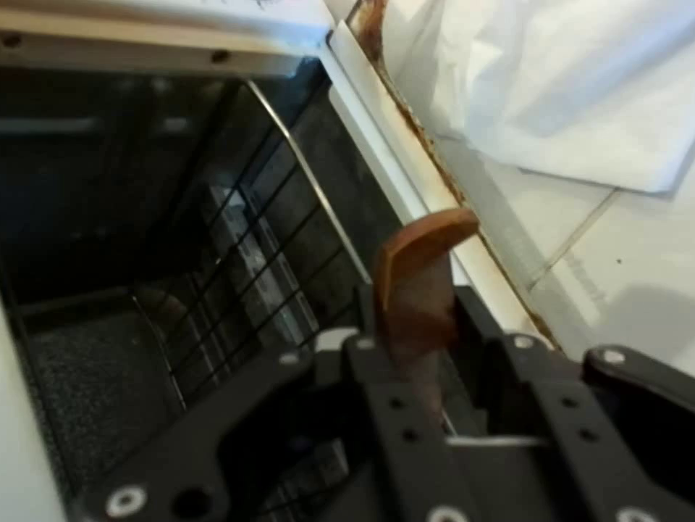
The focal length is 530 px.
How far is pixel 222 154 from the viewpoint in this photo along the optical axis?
268mm

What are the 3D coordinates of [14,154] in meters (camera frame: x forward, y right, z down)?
(0.204, -0.131, -0.042)

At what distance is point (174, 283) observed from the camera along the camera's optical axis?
1.134 ft

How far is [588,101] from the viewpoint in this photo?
0.201 meters

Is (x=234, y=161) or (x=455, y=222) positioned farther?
(x=234, y=161)

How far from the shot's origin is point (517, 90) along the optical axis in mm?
211

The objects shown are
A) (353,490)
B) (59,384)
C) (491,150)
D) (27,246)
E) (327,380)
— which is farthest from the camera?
(59,384)

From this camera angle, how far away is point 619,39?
0.611 ft

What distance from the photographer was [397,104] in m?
0.236

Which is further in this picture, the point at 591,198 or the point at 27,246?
the point at 27,246

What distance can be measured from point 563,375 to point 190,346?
10.77 inches

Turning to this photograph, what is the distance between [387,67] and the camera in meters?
0.249

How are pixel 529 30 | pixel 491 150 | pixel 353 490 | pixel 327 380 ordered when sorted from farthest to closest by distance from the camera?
1. pixel 491 150
2. pixel 529 30
3. pixel 327 380
4. pixel 353 490

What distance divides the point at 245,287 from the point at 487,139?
14.6 cm

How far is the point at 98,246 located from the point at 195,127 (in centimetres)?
9.8

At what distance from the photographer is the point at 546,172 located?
0.222 m

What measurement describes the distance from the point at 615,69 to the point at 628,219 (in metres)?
0.055

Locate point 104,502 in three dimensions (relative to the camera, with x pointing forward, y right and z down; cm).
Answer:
(7.8, -3.7, 3.7)

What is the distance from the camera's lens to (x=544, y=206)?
227 millimetres

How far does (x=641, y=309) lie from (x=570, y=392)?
12.6cm

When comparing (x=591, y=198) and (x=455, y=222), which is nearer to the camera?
(x=455, y=222)

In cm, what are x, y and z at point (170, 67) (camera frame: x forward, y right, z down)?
(21.0, -7.1, -7.8)

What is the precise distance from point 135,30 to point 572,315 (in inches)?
8.08
